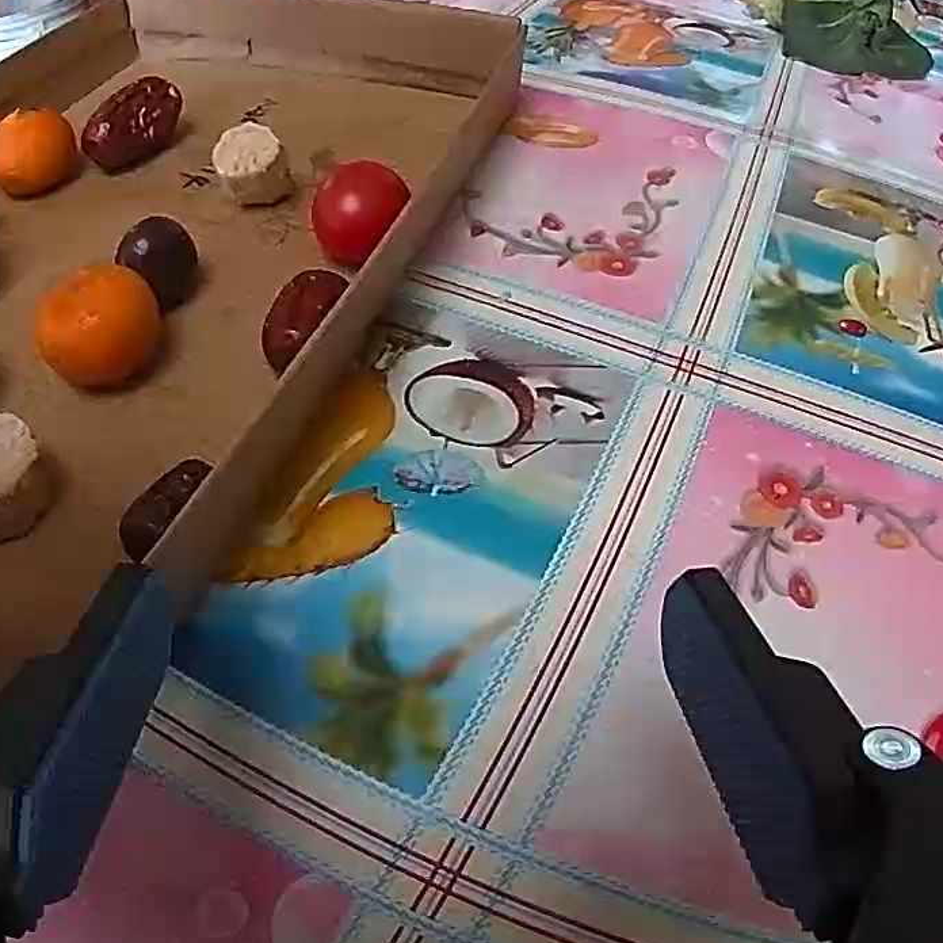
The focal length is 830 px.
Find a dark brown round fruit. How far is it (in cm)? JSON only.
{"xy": [157, 248], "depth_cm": 22.8}
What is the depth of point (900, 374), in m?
0.218
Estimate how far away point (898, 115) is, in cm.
34.1
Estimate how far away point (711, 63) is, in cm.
37.5
